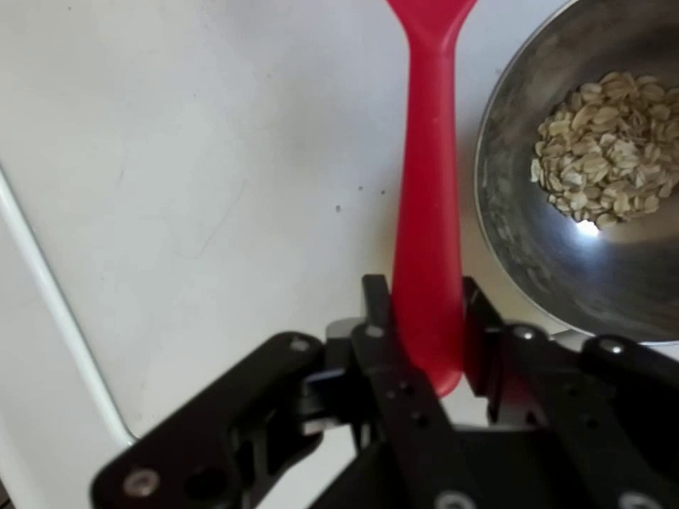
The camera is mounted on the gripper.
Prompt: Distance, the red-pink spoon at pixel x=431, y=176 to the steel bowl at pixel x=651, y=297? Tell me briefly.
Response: Roughly 0.108 m.

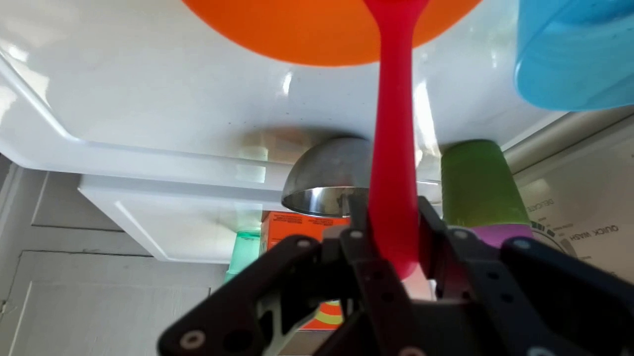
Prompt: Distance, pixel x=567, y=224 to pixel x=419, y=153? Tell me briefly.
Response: Roughly 0.156 m.

